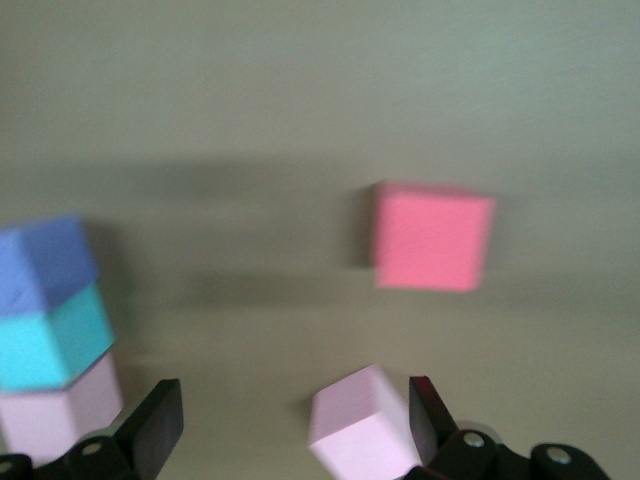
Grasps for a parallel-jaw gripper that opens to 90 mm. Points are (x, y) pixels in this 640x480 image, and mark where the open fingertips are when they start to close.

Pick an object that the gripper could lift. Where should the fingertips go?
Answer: [[368, 265], [481, 191]]

